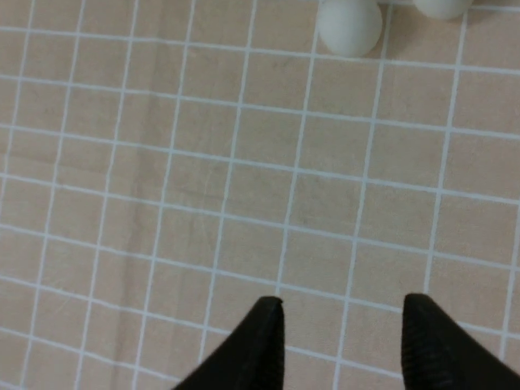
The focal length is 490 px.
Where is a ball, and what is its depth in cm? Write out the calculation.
Location: (349, 18)
Opposite edges: (318, 28), (381, 28)
Size in the image = 381 − 318 = 63 px
Real size ≈ 3.9 cm
Depth = focal length × real size ÷ size in the image = 490 × 3.9 ÷ 63 = 30.3 cm
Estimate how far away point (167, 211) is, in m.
0.356
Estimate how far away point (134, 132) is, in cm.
36.6
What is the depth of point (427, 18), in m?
0.315
